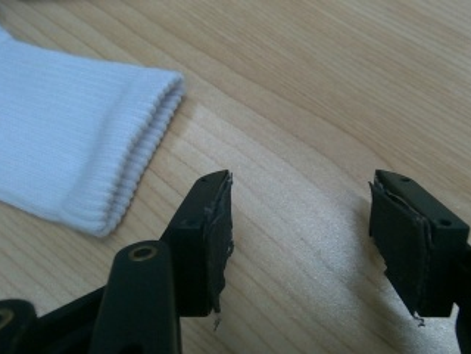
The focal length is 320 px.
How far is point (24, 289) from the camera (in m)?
0.112
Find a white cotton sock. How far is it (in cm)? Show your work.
Position in the image: (68, 114)
Edge pixels: (16, 205), (70, 55)
Size in pixels = √((70 − 16)² + (205 − 55)²) = 159 px
Actual size ≈ 7.0 cm
Depth = focal length × actual size / size in pixels = 320 × 7.0 / 159 = 14.1 cm
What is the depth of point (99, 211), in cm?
11.1
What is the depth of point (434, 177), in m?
0.119
